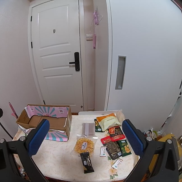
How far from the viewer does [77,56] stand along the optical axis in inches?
44.37

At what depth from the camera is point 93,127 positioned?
1.438ft

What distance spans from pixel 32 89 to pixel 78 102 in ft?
2.800

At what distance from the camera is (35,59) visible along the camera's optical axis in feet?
3.558

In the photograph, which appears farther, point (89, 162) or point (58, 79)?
point (58, 79)

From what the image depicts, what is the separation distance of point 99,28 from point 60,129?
2.389ft

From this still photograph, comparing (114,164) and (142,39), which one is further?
(142,39)

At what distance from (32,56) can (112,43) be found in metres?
1.260

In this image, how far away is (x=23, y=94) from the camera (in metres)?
0.953

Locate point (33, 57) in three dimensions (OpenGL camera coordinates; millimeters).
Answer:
(-901, 554, -1060)

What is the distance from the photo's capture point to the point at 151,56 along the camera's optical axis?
412 mm

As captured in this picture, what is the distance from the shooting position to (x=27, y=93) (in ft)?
3.427

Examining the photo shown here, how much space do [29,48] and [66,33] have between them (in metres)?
0.626

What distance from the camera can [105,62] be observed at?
492 mm

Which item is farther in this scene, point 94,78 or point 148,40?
point 94,78

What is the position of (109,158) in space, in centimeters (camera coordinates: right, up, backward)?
(9.2, -30.2, -29.7)

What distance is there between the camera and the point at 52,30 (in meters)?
0.918

